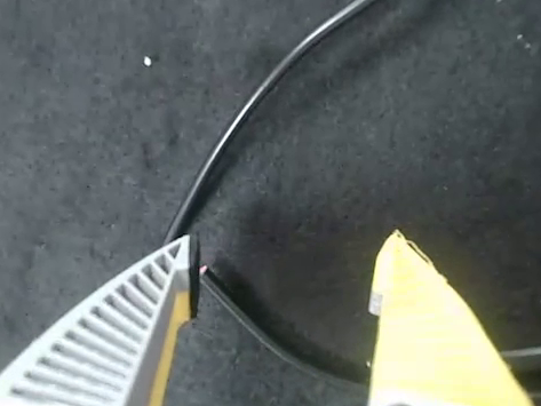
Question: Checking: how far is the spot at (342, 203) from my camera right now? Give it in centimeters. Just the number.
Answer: 13.2

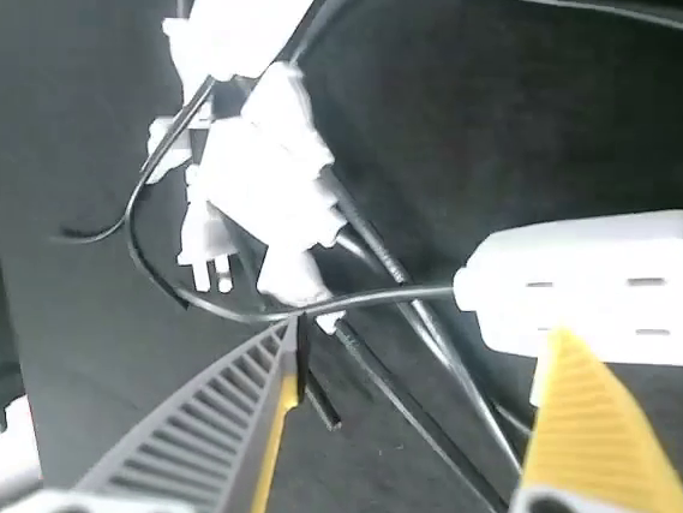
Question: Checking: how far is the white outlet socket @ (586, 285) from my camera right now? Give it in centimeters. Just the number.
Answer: 12.2

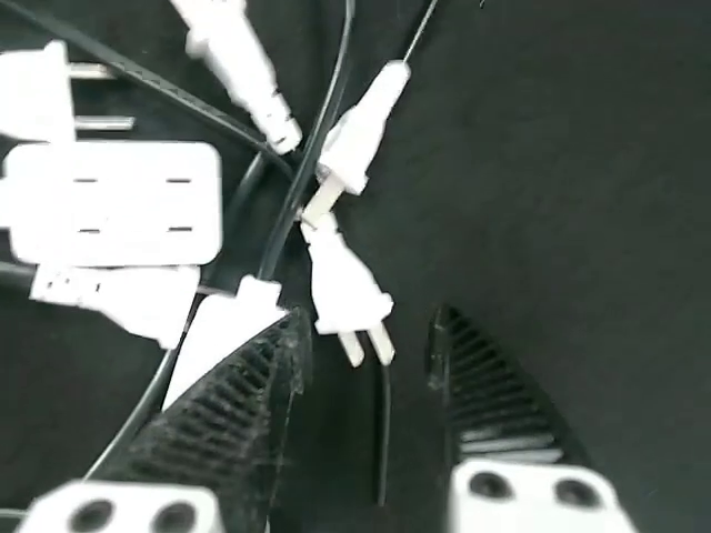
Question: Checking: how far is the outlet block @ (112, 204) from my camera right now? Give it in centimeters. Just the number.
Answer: 13.1

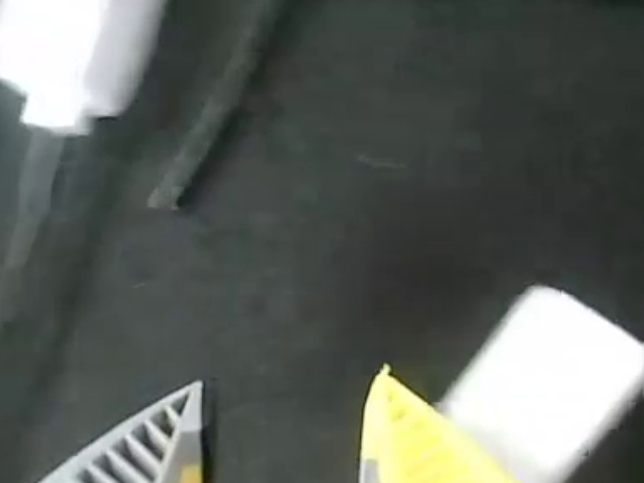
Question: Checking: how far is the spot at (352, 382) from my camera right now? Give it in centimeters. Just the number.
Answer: 16.2

